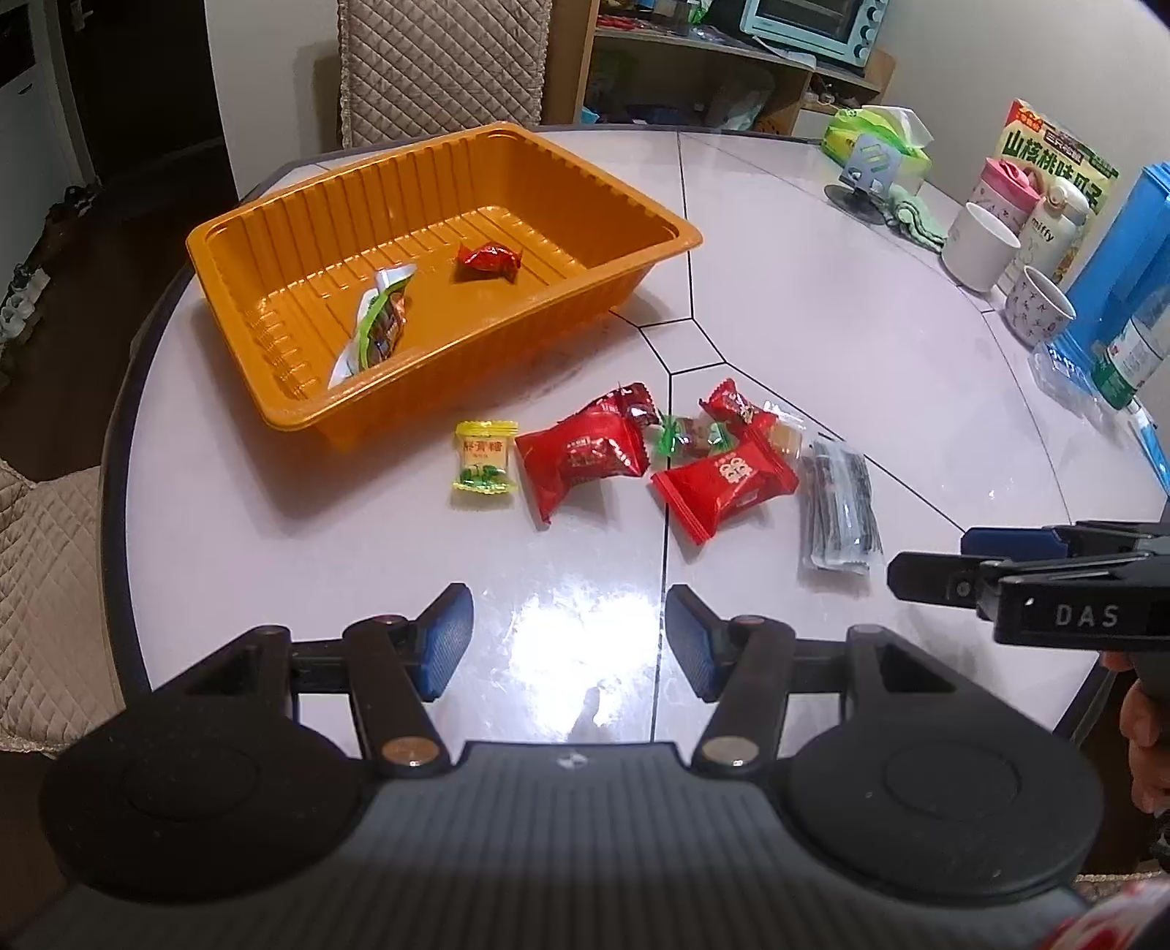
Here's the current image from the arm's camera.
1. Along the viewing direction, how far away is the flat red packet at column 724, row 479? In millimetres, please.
265
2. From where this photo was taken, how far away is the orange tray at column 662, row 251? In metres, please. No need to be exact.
0.30
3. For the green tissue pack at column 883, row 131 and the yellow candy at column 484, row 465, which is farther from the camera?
green tissue pack
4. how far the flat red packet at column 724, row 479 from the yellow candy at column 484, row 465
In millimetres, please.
119
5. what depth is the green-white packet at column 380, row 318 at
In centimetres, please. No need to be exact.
29
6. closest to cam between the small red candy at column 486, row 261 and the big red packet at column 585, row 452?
big red packet
